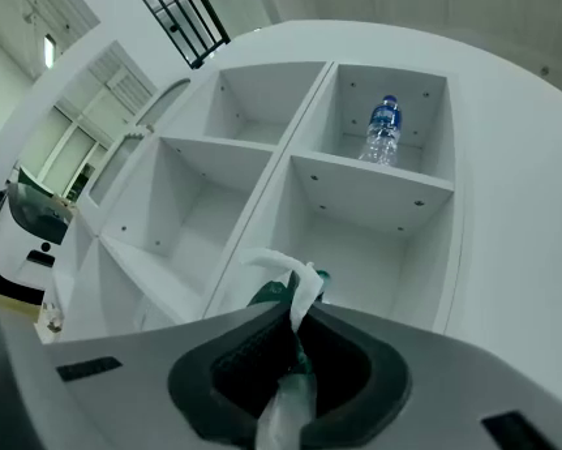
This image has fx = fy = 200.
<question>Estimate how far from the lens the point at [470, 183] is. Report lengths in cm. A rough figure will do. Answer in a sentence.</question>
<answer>Measured from the camera, the point at [470, 183] is 21 cm away.</answer>
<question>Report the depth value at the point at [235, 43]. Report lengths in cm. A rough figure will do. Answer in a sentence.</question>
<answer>From the viewpoint of this photo, the point at [235, 43] is 163 cm away.</answer>
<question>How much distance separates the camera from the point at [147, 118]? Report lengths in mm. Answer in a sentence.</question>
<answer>The z-distance from the camera to the point at [147, 118] is 559 mm.</answer>
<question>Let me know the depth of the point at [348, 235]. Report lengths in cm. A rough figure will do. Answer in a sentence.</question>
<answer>The camera sees the point at [348, 235] at a depth of 47 cm.</answer>
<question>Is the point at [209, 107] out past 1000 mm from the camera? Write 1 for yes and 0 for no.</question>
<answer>0</answer>
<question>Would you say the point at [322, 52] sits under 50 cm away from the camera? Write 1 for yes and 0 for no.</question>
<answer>0</answer>
